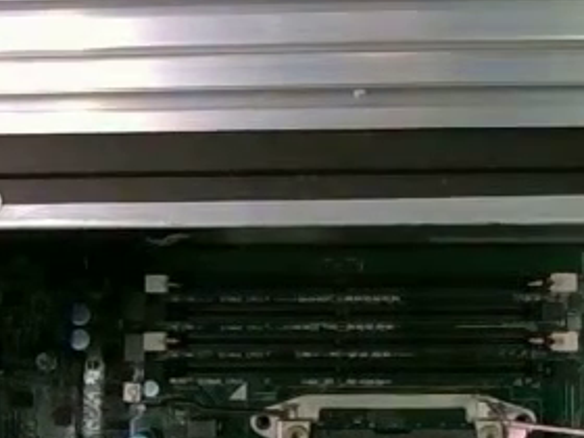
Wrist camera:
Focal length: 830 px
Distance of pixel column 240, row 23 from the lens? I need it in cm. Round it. 34 cm
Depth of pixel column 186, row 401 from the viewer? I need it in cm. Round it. 30 cm
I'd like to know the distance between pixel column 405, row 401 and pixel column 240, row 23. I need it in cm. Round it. 16 cm
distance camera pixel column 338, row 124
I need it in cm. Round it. 33 cm
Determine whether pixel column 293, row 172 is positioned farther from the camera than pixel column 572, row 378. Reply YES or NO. NO
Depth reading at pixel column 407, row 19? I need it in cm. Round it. 33 cm
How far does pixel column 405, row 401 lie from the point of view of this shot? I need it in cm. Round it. 29 cm
